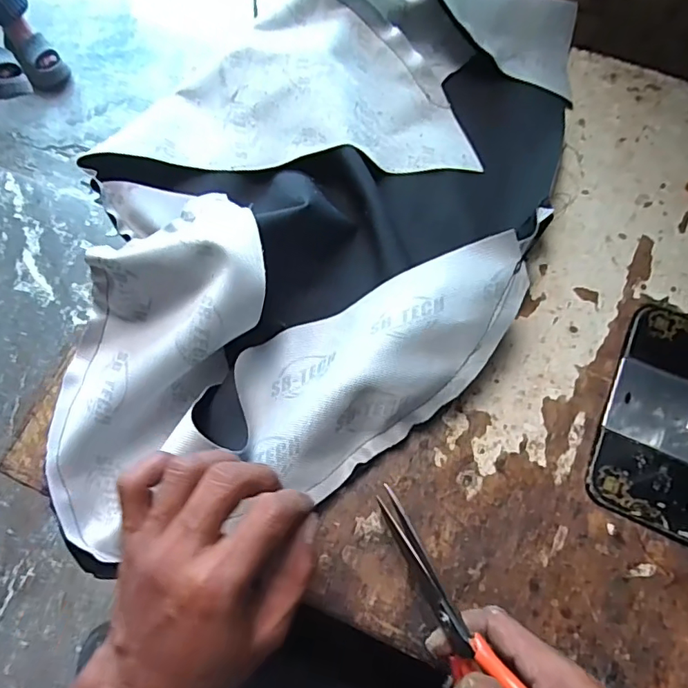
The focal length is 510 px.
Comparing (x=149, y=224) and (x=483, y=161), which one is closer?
(x=149, y=224)

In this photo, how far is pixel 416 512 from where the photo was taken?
1.218 ft

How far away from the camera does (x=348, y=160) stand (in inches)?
17.74

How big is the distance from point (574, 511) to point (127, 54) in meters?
1.834

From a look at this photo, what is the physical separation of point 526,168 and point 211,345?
0.325m

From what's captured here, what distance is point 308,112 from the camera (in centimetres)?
46.9

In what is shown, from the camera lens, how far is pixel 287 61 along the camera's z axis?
48.5 centimetres

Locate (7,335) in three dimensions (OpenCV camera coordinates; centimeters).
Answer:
(-78.4, -2.0, 113.9)

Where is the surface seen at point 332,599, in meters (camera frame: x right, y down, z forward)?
(-0.008, 0.178, 0.340)

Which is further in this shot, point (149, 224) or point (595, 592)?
point (149, 224)

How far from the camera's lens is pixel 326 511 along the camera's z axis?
0.364 metres

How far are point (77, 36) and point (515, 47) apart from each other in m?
1.672

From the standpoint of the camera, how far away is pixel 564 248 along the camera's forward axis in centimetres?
47.0

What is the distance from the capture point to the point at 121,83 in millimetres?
1631

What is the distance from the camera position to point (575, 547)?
37.0cm

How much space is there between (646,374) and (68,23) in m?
2.007

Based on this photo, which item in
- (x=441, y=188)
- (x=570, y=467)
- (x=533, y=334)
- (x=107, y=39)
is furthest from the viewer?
(x=107, y=39)

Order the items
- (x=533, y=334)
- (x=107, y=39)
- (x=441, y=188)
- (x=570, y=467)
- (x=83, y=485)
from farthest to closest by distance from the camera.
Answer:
(x=107, y=39)
(x=441, y=188)
(x=533, y=334)
(x=570, y=467)
(x=83, y=485)

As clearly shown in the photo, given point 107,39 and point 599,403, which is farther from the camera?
point 107,39

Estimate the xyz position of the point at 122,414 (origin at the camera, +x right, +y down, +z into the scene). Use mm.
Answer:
(-157, 50, 348)

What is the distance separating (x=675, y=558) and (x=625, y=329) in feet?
0.581

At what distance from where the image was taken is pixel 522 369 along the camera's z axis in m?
0.423

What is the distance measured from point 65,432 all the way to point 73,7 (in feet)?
6.432
